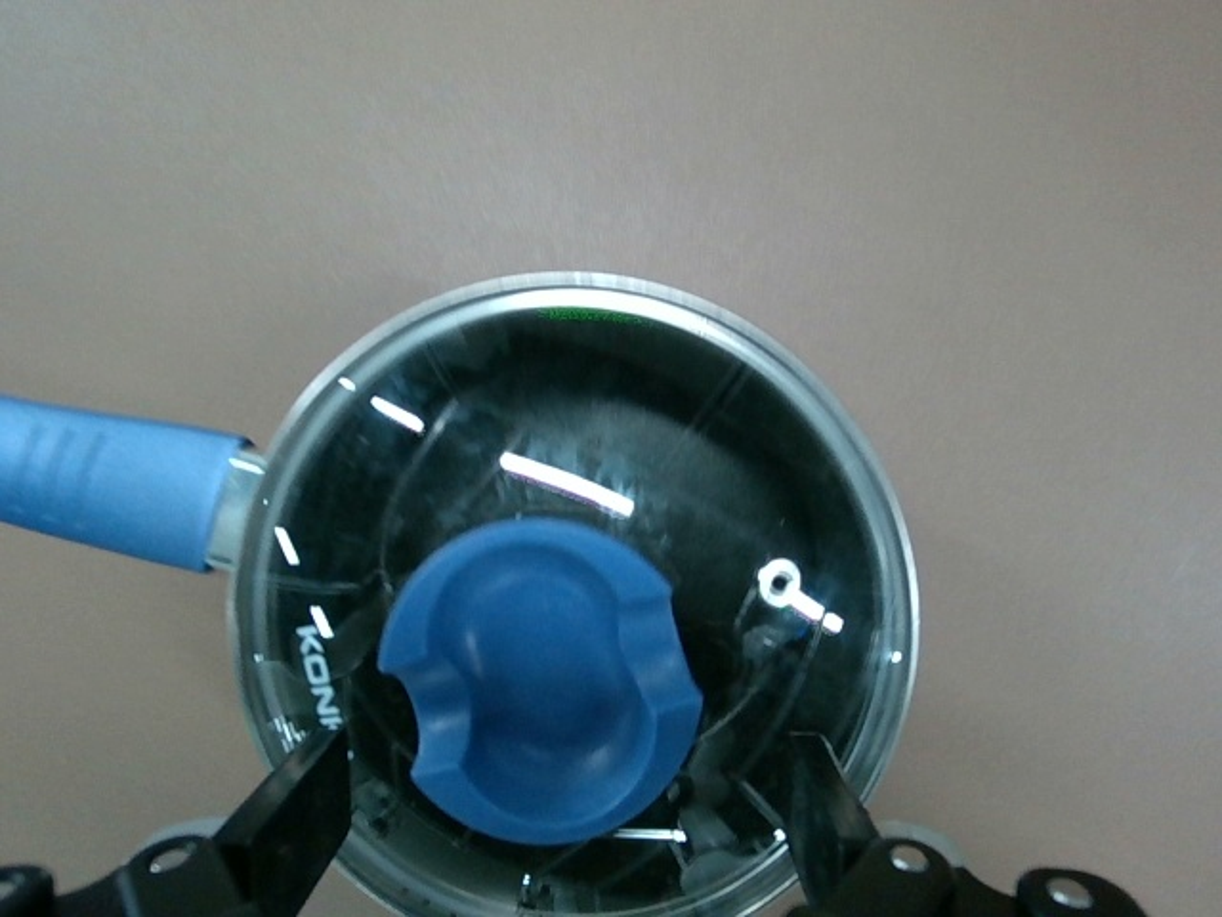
depth of the blue knob @ x=539, y=681
(Unit: mm)

Roughly 150 millimetres.

I'm about to grab the blue knob @ x=539, y=681. How wide is it (mm)?

Roughly 54 millimetres.

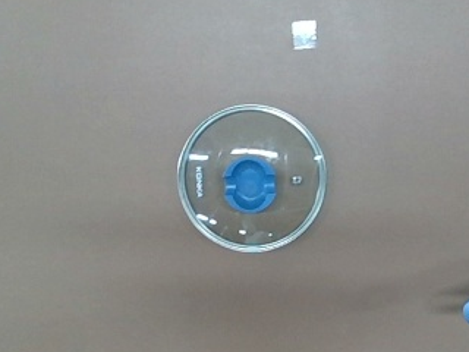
depth of the lid @ x=252, y=178
(Unit: mm)

Roughly 621 millimetres.

I'm about to grab the lid @ x=252, y=178. How wide is it (mm)?

Roughly 169 millimetres.

